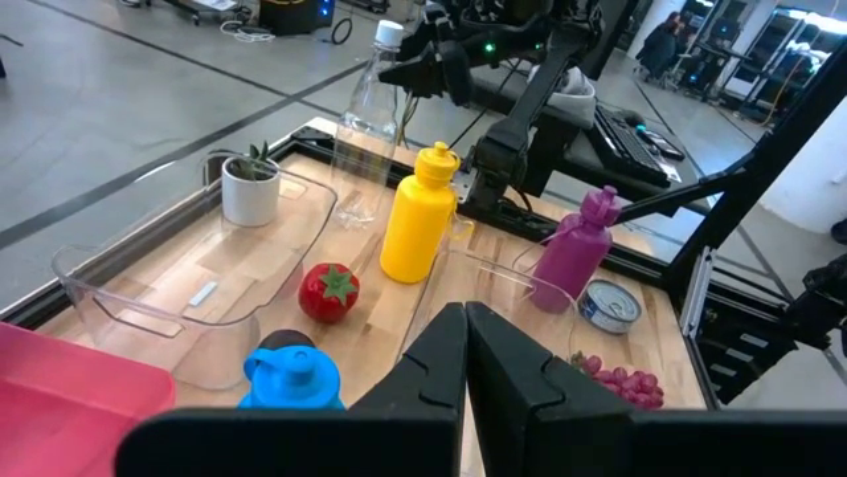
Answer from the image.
Suppose I rotate this shot 90° clockwise to make it portrait. Will the blue bottle @ 293,371 sit higher or lower in the frame than the cap @ 437,164?

higher

To get the blue bottle @ 293,371 sharp after focusing on the cap @ 437,164, would the focus have to move farther out?

no

Starting at the blue bottle @ 293,371 and applying the offset to the cap @ 437,164 twice, on which side of the cap @ 437,164 do you land, left or right?

right

With y growing downward, would a filter keeping objects whose y is greater than the y of the cap @ 437,164 keep the blue bottle @ 293,371?

yes

